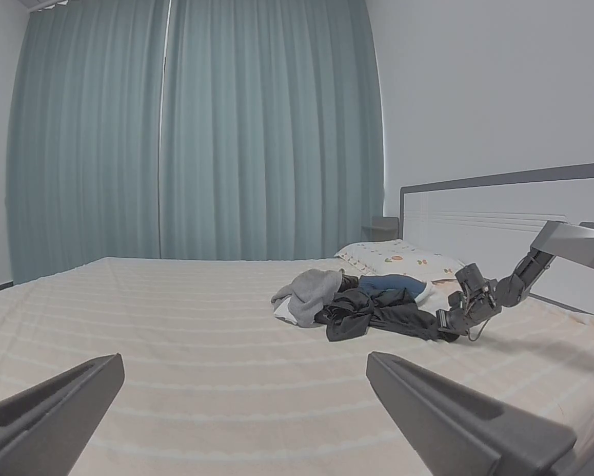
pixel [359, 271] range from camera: 1.3 meters.
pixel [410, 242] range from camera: 1.6 meters.
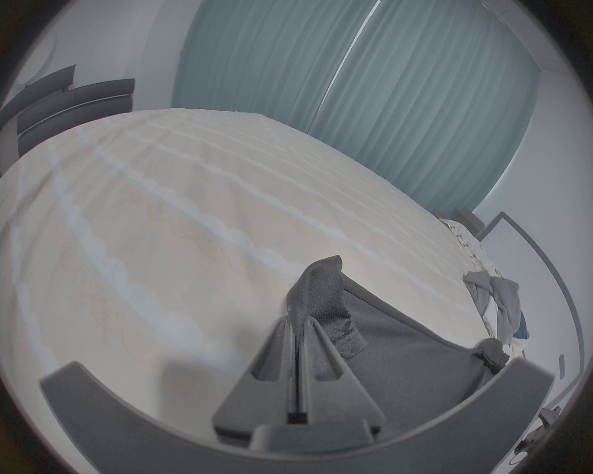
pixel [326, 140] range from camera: 1.1 meters.
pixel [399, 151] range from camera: 1.0 meters.
